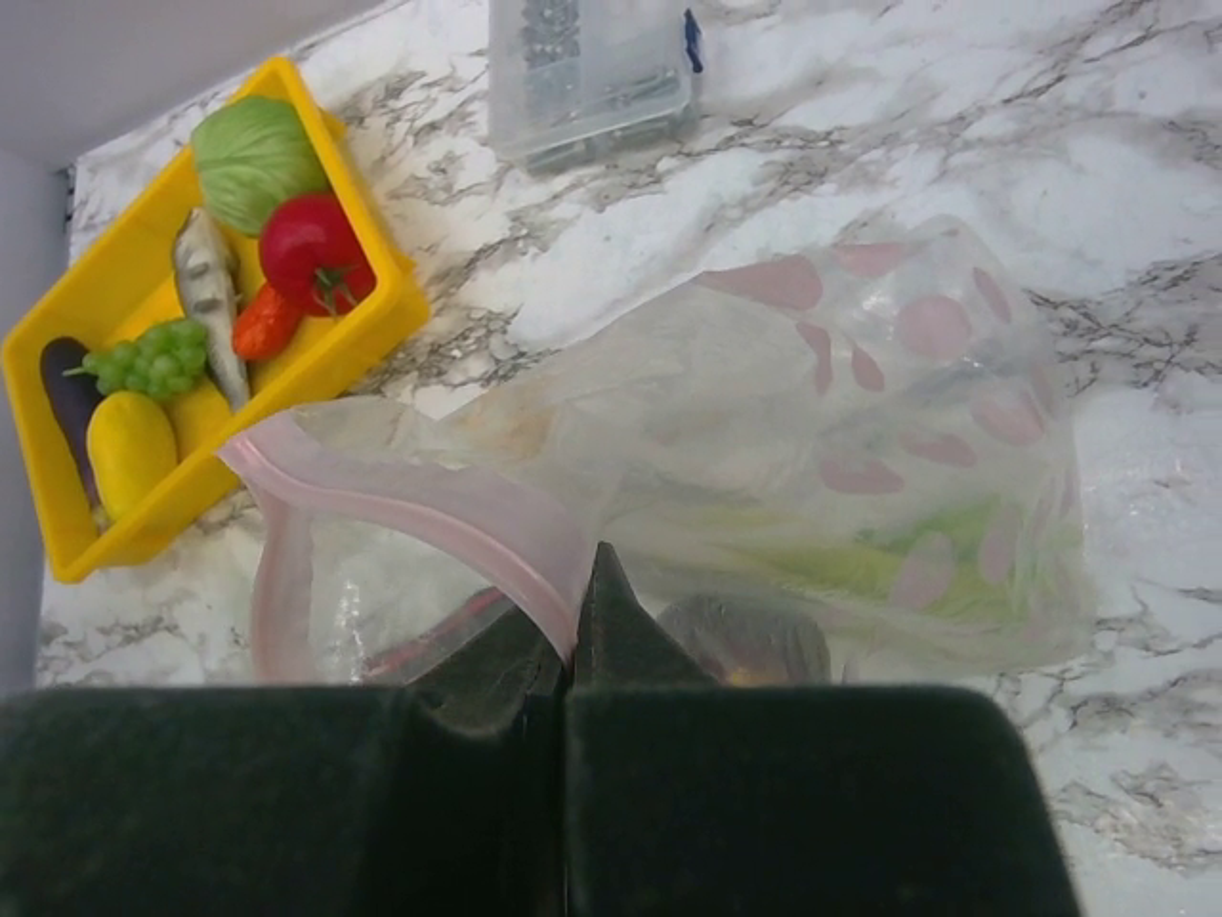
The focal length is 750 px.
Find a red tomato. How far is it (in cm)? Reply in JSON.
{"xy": [312, 258], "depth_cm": 50.2}
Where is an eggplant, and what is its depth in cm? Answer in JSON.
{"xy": [73, 396], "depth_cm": 61.8}
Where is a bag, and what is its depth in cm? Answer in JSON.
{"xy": [825, 438], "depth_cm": 33.6}
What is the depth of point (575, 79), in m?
0.474
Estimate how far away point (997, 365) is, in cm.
35.7
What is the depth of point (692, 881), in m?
0.029
